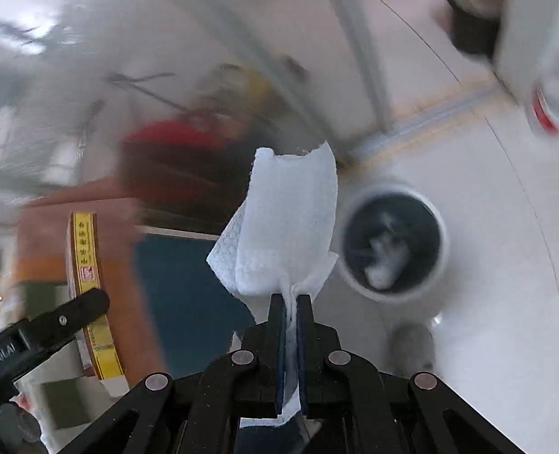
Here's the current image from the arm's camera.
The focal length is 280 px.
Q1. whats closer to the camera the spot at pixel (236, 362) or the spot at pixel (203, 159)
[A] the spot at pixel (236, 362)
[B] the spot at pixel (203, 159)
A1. [A]

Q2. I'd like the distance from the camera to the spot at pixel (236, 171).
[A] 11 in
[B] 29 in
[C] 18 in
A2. [B]

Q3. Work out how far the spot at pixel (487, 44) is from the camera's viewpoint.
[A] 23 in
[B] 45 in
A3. [A]

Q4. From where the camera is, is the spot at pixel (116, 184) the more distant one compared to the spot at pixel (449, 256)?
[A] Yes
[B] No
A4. [B]

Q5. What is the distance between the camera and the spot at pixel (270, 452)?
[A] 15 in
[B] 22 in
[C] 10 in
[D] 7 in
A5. [B]

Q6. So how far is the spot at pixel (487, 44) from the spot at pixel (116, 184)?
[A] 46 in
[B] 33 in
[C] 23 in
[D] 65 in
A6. [A]

